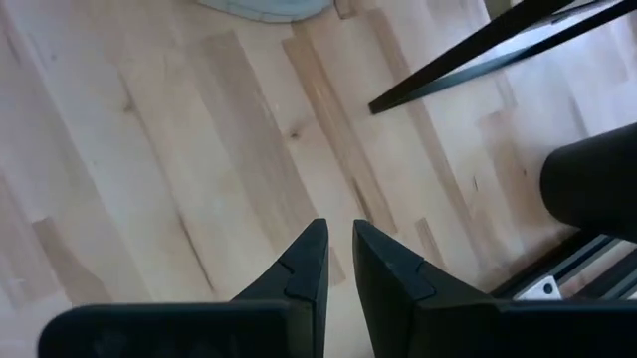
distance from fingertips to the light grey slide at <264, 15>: 21 cm
